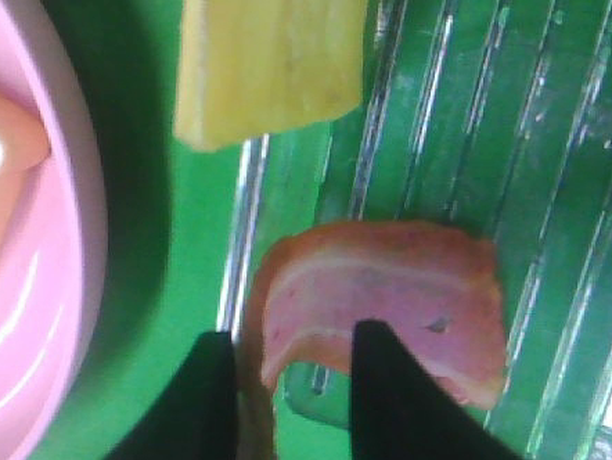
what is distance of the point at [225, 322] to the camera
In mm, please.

Around 194 mm.

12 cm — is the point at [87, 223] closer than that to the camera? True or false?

False.

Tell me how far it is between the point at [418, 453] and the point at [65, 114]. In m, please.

Straight line: 0.110 m.

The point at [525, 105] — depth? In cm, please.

About 15.9 cm from the camera.

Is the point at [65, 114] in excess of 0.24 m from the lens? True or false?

False.

